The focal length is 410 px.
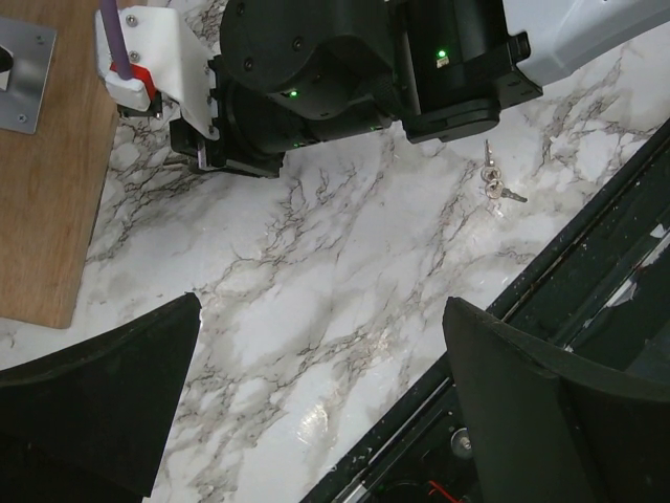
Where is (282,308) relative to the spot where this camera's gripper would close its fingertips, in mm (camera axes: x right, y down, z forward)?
(-48, 32, 254)

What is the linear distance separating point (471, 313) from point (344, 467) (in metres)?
0.34

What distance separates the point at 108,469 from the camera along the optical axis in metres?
0.09

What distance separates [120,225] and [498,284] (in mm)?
379

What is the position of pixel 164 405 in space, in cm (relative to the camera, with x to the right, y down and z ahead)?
(-5.2, 4.5, 12.3)

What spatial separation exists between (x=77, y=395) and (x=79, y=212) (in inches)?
14.13

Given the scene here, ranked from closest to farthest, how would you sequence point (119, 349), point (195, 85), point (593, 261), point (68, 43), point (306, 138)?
point (119, 349) → point (195, 85) → point (306, 138) → point (68, 43) → point (593, 261)

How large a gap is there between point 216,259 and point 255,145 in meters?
0.15

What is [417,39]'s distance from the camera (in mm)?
231

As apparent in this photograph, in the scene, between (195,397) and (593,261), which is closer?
(195,397)

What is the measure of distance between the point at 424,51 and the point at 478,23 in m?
0.03

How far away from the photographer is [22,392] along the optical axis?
2.71 inches

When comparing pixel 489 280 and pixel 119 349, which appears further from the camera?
pixel 489 280

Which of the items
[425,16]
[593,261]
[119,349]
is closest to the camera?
[119,349]

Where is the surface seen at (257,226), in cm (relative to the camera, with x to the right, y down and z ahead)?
(-7.9, -2.9, 40.2)

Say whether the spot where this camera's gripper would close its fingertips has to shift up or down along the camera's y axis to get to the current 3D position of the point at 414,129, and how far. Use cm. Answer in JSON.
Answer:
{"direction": "up", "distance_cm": 9.5}

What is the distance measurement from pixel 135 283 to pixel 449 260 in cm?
31.0

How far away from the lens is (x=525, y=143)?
1.380ft

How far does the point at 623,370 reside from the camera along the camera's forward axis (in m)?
0.42

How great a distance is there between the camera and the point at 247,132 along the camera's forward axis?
285mm

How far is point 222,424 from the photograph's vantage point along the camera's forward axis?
398 mm

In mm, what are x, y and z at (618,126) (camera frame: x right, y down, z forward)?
(295, -137, 427)

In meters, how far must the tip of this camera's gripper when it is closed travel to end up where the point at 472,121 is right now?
0.15

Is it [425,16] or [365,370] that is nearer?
[425,16]

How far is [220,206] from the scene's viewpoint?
0.40m

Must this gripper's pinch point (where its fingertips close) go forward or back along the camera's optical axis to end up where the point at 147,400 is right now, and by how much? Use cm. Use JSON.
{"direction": "back", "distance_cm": 3.8}

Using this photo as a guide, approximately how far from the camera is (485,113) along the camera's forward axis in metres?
0.23
